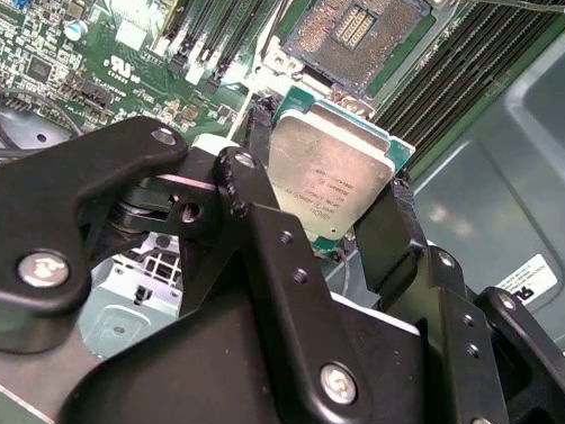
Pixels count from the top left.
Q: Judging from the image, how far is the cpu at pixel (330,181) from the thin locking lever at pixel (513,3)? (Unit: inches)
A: Approximately 4.3 inches.
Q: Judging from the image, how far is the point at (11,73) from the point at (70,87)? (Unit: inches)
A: Approximately 1.3 inches.
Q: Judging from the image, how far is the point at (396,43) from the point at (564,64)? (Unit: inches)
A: Approximately 3.4 inches.
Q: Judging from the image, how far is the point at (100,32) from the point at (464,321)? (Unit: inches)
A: Approximately 8.8 inches.
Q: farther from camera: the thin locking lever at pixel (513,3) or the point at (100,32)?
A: The point at (100,32).
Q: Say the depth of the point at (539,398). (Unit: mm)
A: Approximately 96 millimeters.
